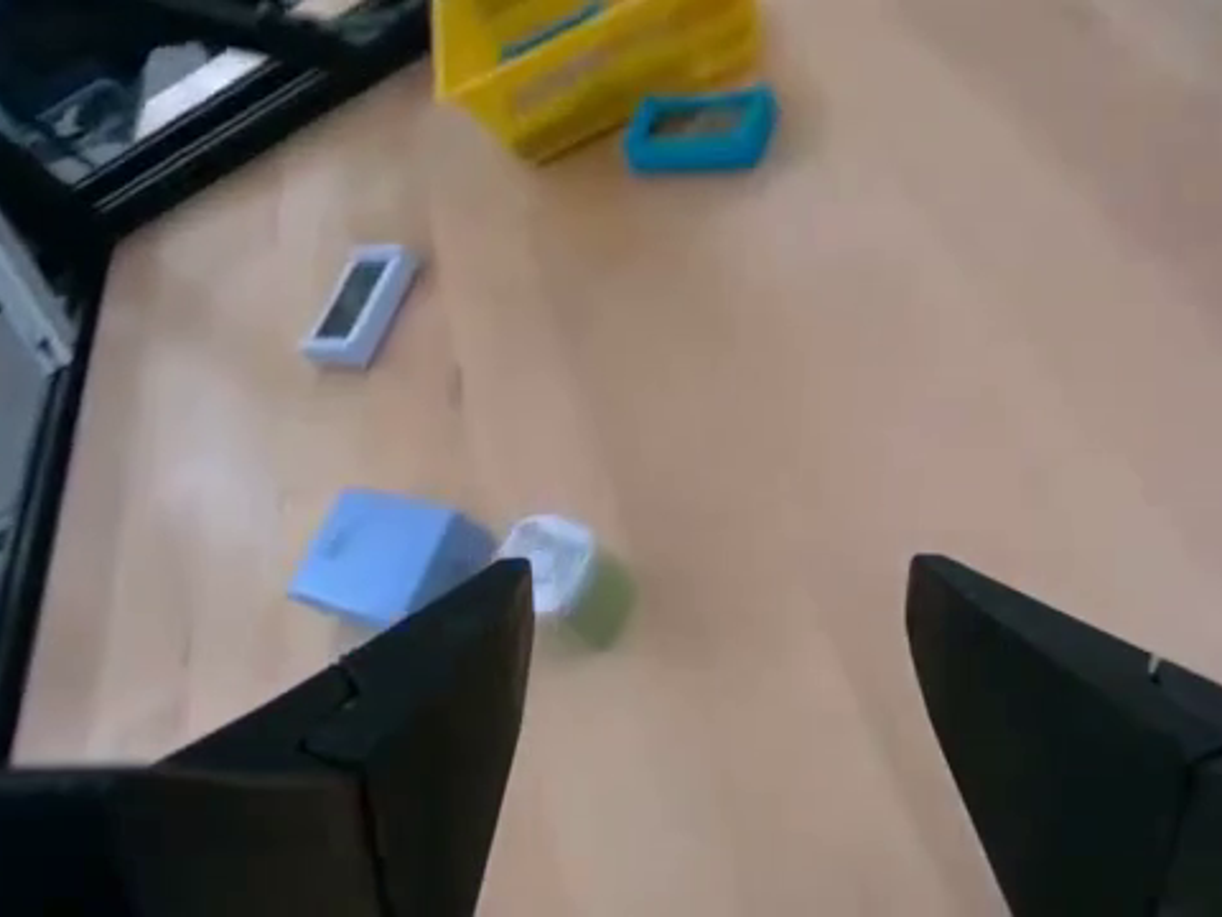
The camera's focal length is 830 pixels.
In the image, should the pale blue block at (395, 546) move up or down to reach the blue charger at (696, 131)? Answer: Up
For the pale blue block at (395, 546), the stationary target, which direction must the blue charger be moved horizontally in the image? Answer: Left
